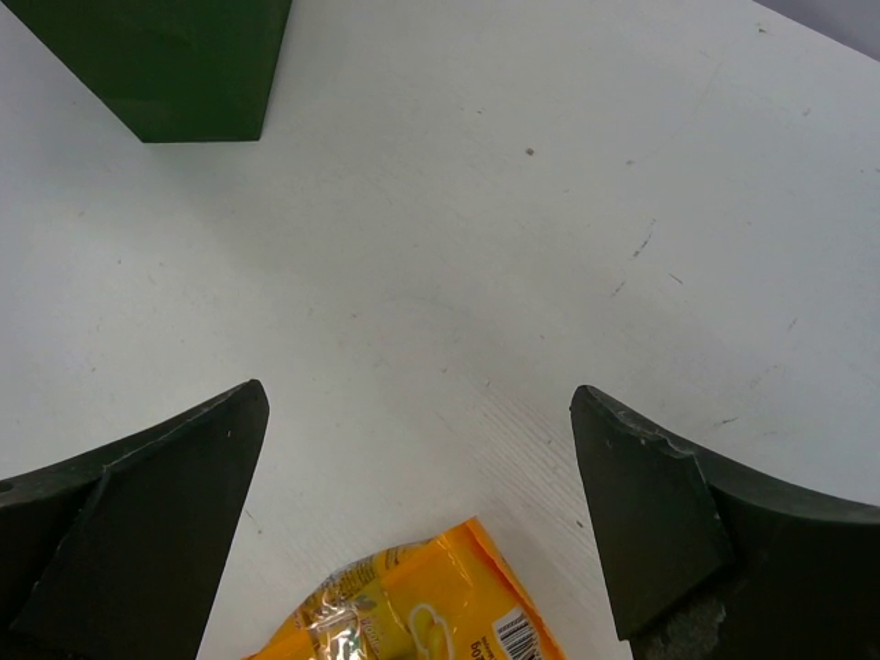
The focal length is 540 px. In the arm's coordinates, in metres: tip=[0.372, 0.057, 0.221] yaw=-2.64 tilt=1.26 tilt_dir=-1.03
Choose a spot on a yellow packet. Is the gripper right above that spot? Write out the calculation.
Yellow packet: at (442, 598)
Going straight down, the gripper lands at: (468, 481)
Gap right in the picture ≈ -0.009 m
Gap up in the picture ≈ -0.061 m
Picture right, in the arm's axes = (cos(yaw), sin(yaw)) = (cos(-2.64), sin(-2.64)) = (-0.877, -0.481)
Picture up, in the arm's axes = (-sin(yaw), cos(yaw)) = (0.481, -0.877)
Move = gap right × picture right + gap up × picture up = -0.009 × (-0.877, -0.481) + (-0.061) × (0.481, -0.877) = (-0.021, 0.058) m
Goal = tip + move = (0.372, 0.057) + (-0.021, 0.058) = (0.351, 0.115) m
Length of the move = √((-0.021)² + 0.058²) = 0.062 m
Lined up (within 0.02 m)? 0.062 ≥ 0.02, so no
